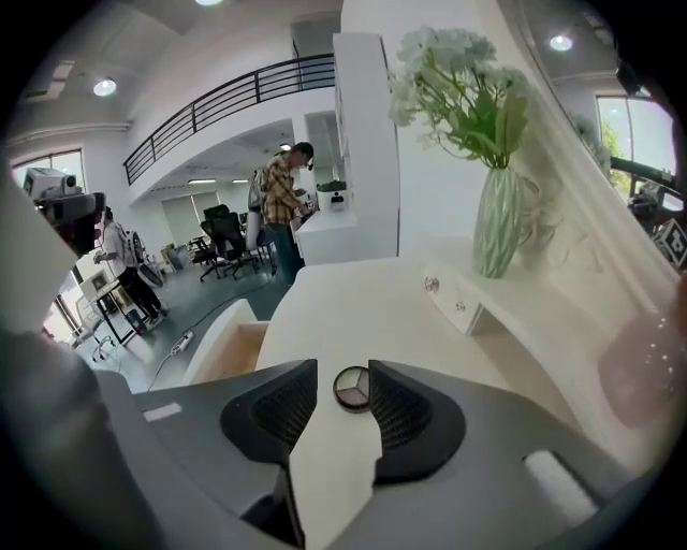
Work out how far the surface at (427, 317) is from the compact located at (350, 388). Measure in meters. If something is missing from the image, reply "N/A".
0.17
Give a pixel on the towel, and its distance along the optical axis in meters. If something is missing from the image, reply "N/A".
N/A
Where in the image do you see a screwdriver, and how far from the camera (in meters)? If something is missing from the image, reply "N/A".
N/A
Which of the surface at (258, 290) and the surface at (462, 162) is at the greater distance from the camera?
surface at (258, 290)
